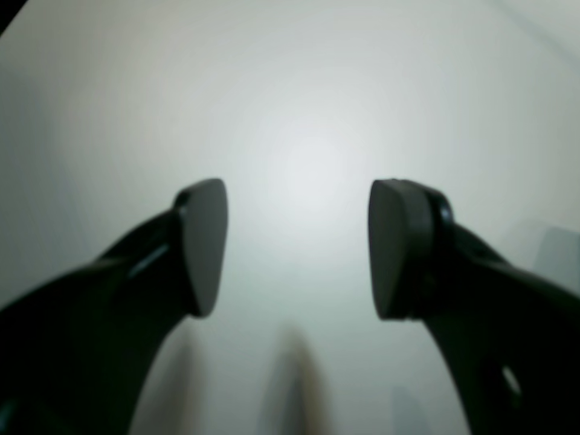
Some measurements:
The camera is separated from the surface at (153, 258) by 8 cm.
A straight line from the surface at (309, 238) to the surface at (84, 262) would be 14 cm long.
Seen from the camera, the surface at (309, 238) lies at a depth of 21 cm.
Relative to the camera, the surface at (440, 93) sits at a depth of 26 cm.
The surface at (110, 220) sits 21 cm from the camera.
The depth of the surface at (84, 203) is 22 cm.
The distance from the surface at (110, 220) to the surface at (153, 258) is 16 cm.
